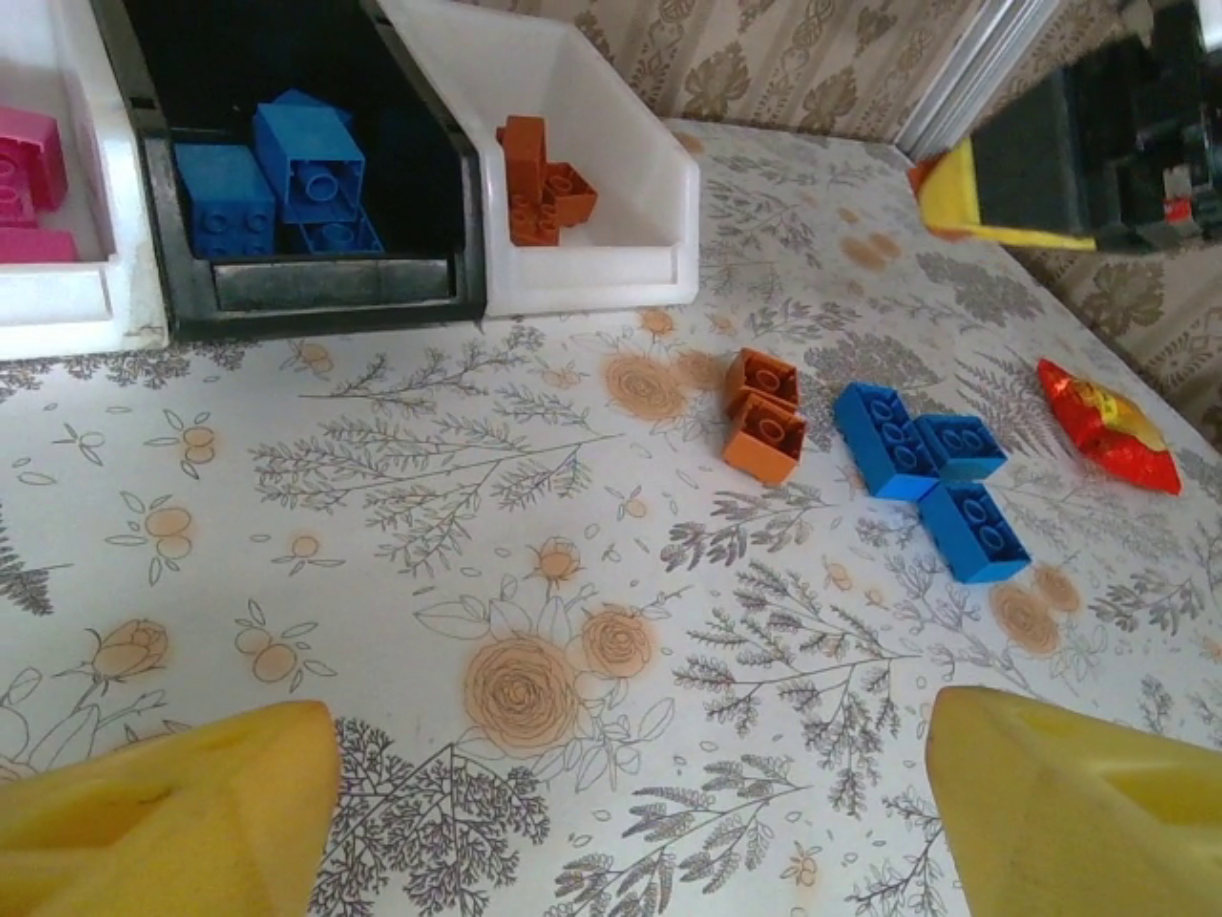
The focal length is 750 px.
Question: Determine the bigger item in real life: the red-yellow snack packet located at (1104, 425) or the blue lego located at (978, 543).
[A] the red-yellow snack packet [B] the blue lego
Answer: [A] the red-yellow snack packet

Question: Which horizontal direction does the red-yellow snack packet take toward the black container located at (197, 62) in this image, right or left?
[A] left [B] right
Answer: [A] left

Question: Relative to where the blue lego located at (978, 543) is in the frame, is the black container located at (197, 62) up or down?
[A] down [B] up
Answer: [B] up

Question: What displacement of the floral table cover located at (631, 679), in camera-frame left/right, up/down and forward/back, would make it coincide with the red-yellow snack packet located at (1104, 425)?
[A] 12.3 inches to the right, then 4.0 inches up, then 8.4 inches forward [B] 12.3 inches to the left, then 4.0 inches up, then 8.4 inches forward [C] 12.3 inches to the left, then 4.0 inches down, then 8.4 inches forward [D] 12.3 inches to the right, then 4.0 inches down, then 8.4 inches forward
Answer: [A] 12.3 inches to the right, then 4.0 inches up, then 8.4 inches forward

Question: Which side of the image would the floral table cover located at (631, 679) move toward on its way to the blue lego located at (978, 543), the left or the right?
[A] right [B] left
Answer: [A] right

